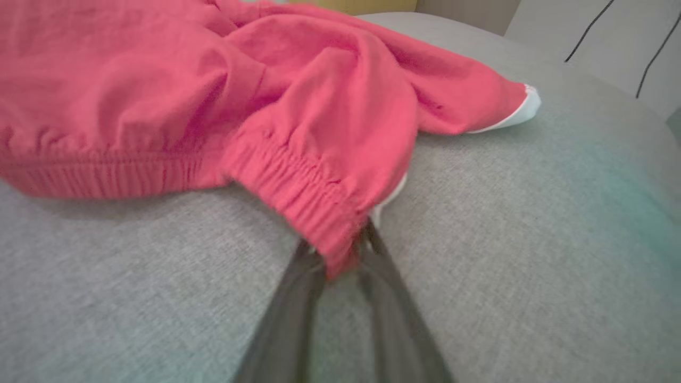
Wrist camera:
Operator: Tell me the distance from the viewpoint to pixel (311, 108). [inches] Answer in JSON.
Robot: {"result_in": 4.3}
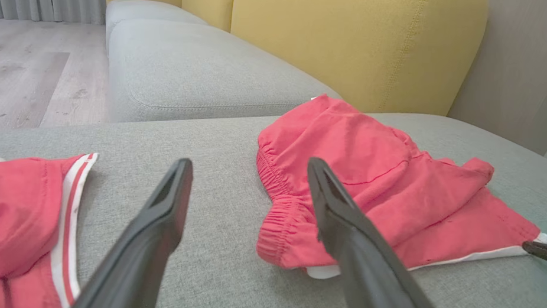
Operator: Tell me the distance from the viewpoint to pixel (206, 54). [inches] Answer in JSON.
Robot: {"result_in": 30.7}
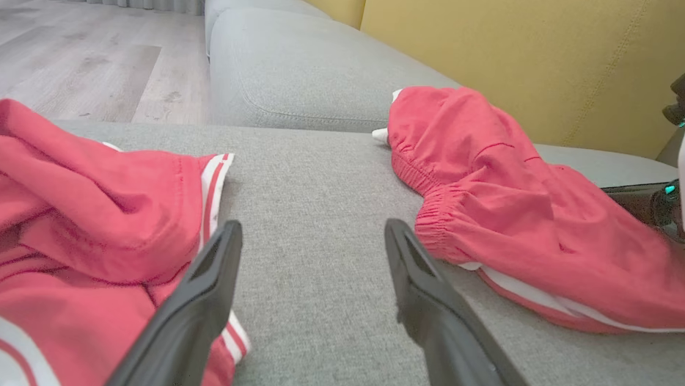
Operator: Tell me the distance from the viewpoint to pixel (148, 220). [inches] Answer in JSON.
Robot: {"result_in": 6.0}
